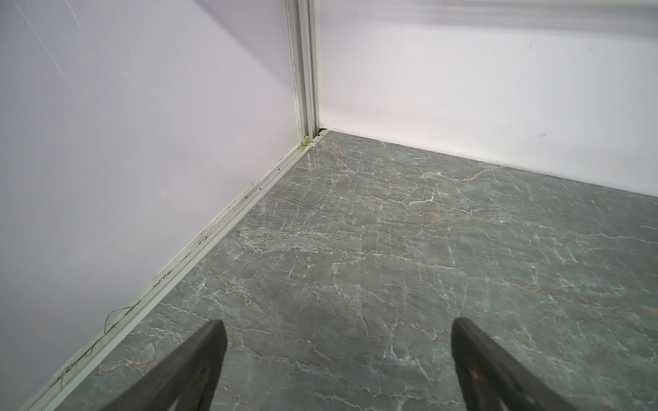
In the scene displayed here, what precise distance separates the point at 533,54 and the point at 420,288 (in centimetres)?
33.8

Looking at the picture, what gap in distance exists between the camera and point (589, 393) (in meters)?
0.161

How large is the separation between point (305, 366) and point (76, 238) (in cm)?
22.8

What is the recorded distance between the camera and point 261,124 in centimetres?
38.2

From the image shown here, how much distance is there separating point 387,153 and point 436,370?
29.7 cm

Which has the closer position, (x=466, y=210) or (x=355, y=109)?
(x=466, y=210)

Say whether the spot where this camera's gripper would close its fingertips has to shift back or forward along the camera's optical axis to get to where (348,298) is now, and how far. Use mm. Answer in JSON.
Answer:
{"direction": "forward", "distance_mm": 119}

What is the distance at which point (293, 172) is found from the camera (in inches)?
14.18

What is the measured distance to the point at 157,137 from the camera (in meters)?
0.246

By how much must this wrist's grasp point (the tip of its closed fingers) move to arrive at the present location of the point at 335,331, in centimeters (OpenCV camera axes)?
(0.3, 5.1, 9.9)

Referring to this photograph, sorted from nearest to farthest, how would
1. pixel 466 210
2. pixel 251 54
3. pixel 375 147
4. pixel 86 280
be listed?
pixel 86 280 → pixel 466 210 → pixel 251 54 → pixel 375 147

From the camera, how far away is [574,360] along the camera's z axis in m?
0.176

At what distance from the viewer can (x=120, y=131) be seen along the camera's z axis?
0.711 feet

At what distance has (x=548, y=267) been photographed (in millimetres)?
233

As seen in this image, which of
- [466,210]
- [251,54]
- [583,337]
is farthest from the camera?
[251,54]

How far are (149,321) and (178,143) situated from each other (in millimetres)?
176

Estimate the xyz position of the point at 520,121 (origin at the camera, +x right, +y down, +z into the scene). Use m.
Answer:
(0.291, -0.117, 0.355)

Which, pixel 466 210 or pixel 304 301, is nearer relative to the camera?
pixel 304 301

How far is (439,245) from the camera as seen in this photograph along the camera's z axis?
255 mm

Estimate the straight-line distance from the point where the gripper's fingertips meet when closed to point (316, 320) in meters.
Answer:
0.116

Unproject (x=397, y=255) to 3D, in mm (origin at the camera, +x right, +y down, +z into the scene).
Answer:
(71, 53, 247)

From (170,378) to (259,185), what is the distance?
1.177ft

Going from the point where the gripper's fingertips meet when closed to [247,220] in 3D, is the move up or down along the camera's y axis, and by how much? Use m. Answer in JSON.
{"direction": "up", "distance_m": 0.030}

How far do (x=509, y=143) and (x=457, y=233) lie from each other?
0.218m

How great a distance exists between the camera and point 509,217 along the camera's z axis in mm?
285

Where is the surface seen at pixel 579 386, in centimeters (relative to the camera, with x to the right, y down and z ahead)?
(17.7, 12.3, 16.5)

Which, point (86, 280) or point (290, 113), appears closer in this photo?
point (86, 280)
